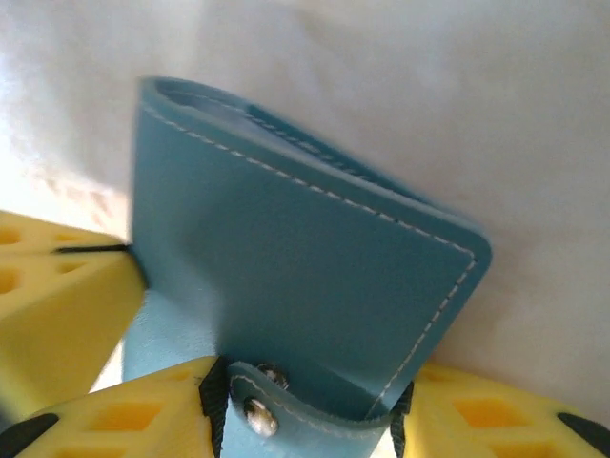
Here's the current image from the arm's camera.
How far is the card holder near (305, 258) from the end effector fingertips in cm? roughly 4.0 centimeters
